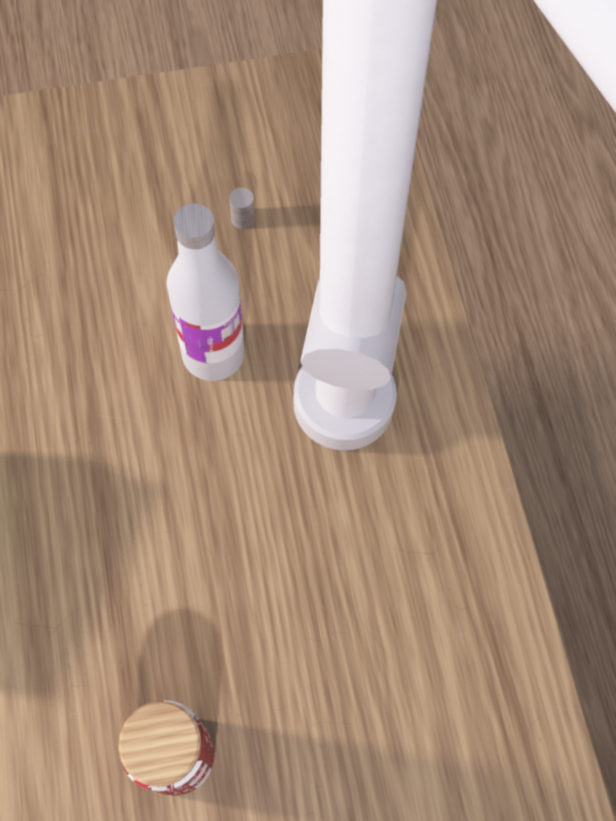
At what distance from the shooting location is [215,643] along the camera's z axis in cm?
88.7

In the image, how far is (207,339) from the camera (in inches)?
35.34

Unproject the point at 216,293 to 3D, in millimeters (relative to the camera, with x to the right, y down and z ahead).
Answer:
(-74, -96, 841)

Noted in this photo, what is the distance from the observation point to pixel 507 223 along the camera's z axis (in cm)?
211.6

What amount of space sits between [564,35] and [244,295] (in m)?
0.614

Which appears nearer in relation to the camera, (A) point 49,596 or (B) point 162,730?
(B) point 162,730

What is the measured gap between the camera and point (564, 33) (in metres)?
0.423

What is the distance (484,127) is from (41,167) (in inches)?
53.53

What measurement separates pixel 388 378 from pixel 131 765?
1.123 ft

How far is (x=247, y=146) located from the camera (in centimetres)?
108.2

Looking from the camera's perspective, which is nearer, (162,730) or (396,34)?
(396,34)

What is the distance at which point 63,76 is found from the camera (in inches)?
87.90

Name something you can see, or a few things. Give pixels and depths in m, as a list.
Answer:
- jar (166, 748): 0.728 m
- cylinder (241, 208): 1.009 m

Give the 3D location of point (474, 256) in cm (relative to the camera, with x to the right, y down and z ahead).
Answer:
(33.6, -31.0, 208.4)

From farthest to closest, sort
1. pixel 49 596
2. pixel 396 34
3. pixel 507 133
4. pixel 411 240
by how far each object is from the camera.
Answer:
pixel 507 133 > pixel 411 240 > pixel 49 596 > pixel 396 34

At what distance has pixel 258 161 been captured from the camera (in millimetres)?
1075

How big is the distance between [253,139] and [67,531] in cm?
45.4

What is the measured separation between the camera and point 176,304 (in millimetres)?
857
